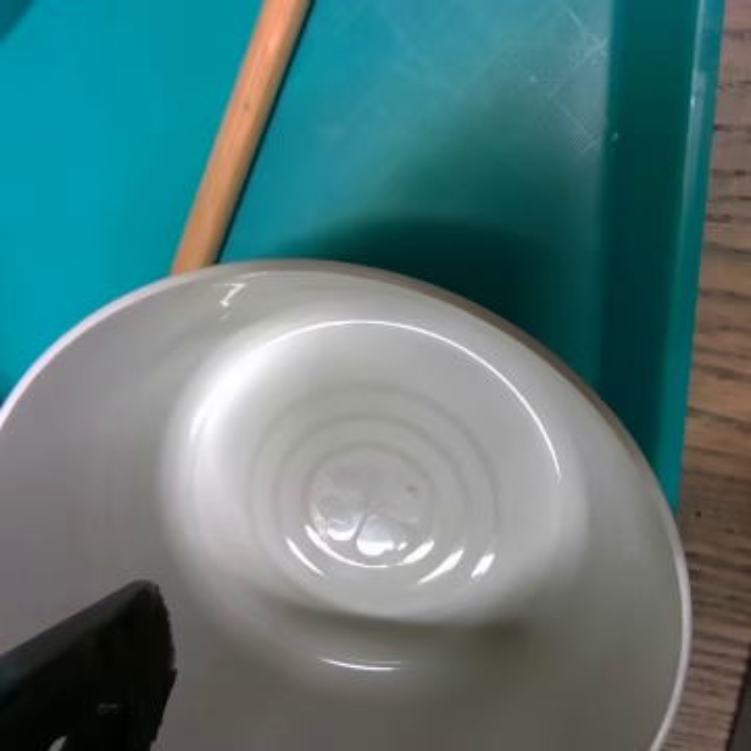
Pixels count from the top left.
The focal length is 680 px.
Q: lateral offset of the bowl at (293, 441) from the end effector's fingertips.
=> Should be 0.037 meters to the left.
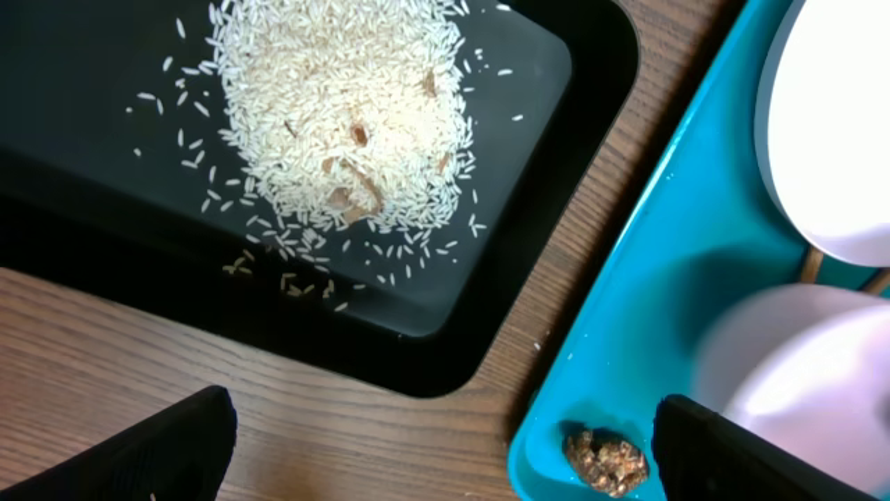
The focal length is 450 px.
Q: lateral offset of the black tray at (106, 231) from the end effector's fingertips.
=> Should be 0.154 meters to the left.
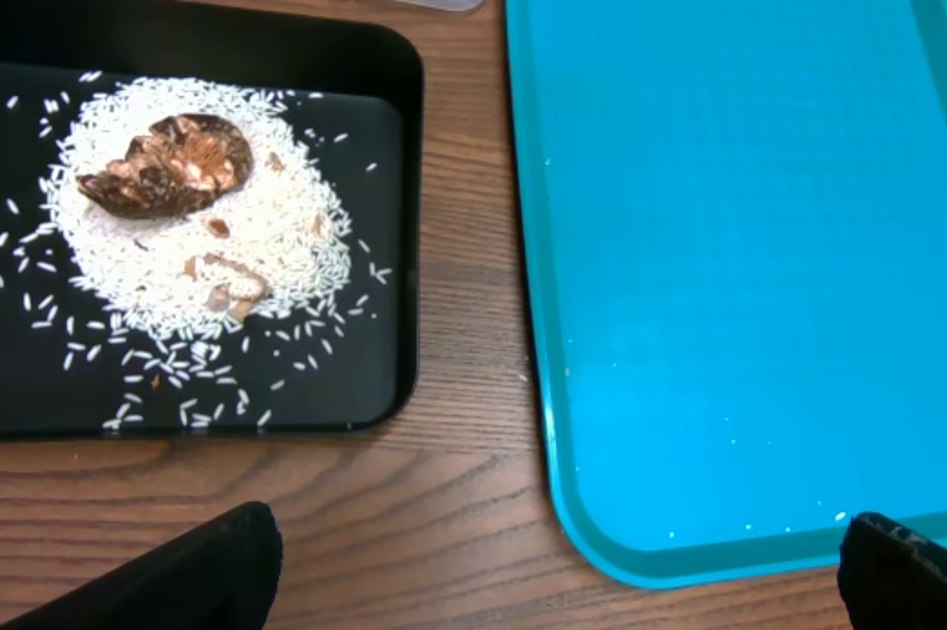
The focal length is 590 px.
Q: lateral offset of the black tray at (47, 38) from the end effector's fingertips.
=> Should be 0.224 meters to the left.
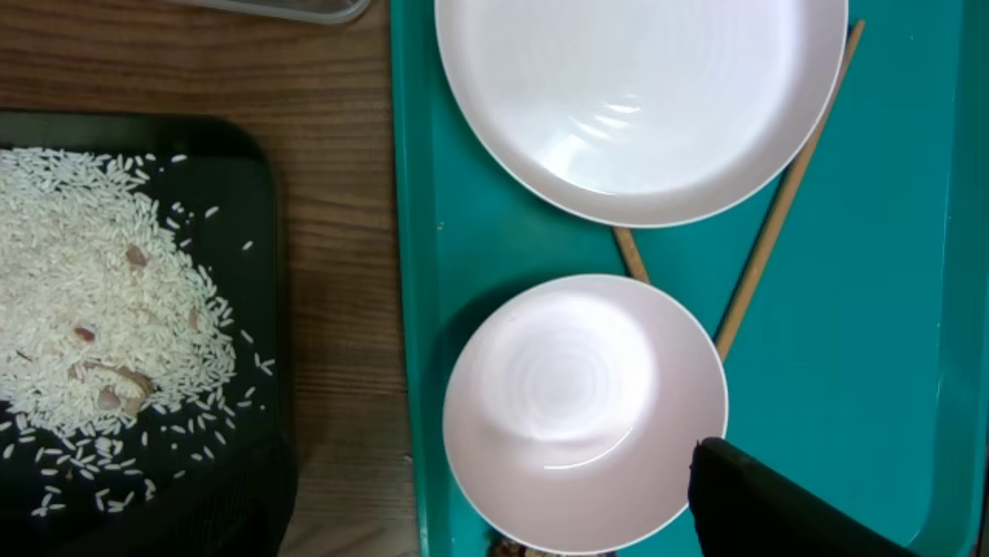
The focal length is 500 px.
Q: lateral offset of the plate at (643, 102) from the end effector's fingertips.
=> Should be 0.071 meters to the right.
